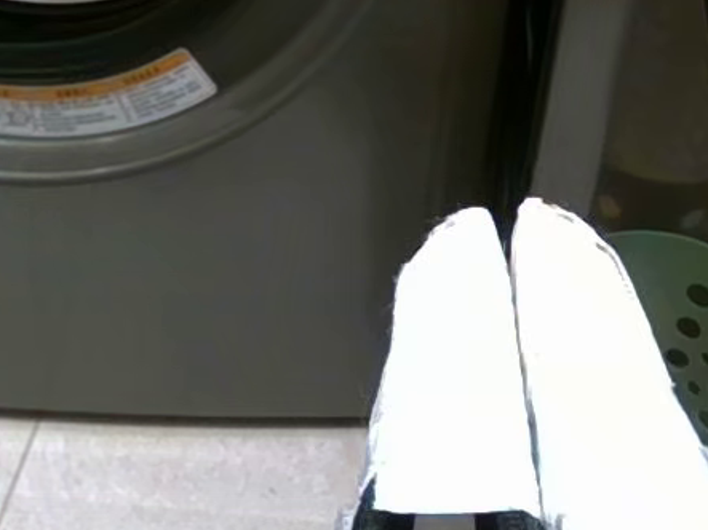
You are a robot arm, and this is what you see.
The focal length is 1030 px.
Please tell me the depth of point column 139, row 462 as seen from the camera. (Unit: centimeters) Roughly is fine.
~90 centimeters.
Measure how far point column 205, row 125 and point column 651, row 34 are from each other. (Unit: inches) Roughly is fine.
~12 inches.
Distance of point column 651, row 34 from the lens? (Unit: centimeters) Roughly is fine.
~63 centimeters.
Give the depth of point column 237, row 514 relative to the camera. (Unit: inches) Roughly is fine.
~34 inches.
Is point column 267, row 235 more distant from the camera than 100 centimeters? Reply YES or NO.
NO.
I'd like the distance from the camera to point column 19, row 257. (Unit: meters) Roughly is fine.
~0.80 meters.
